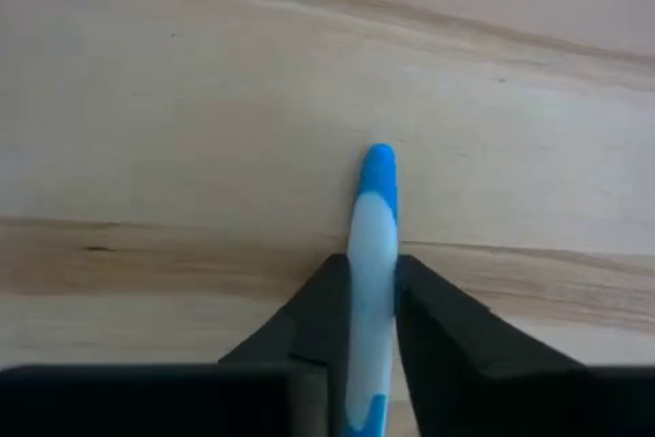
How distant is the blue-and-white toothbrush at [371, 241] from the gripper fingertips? 0.9 cm.
